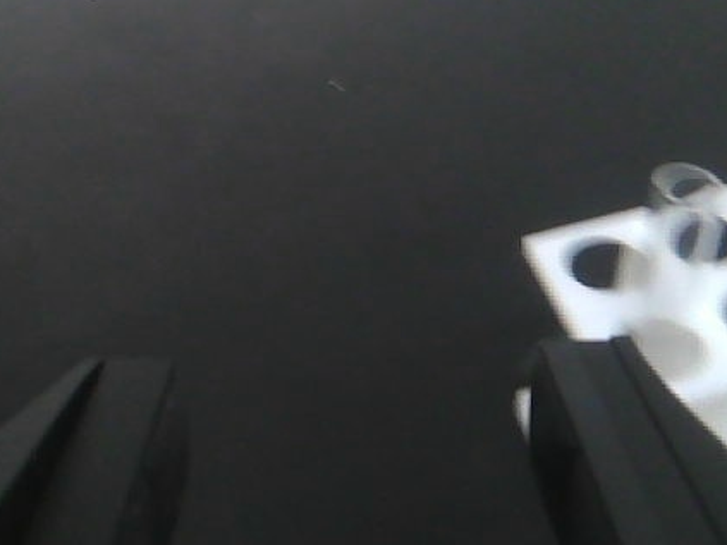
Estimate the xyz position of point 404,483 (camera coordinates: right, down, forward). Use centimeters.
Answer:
(1.5, 7.7, 32.3)

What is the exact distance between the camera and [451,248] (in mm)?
406

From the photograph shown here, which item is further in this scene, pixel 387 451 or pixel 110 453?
pixel 387 451

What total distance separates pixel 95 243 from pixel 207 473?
15.3 centimetres

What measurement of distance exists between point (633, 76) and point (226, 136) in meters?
0.240

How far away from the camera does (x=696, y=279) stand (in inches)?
10.14

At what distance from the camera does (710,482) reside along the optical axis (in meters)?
0.084

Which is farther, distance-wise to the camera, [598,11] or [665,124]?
[598,11]

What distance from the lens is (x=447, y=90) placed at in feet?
1.632

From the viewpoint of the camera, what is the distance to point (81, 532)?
3.29 inches

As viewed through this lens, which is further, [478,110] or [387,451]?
[478,110]

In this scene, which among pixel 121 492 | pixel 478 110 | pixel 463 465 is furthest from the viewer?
pixel 478 110

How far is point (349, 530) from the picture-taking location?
0.313m

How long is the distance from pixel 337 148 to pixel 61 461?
38.4cm

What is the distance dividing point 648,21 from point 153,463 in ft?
1.678

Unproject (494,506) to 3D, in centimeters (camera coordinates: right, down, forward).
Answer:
(4.7, 8.3, 31.4)

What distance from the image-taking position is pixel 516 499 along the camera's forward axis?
0.316 m

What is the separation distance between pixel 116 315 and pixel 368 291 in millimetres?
117

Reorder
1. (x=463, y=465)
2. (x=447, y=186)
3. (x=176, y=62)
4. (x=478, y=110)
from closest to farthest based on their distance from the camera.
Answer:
(x=463, y=465) → (x=447, y=186) → (x=478, y=110) → (x=176, y=62)

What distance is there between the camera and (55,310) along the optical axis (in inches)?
15.73

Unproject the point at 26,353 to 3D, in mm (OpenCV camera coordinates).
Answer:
(-150, 35, 383)

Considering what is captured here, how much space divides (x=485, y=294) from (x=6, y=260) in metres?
0.238

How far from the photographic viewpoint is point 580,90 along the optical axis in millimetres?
486
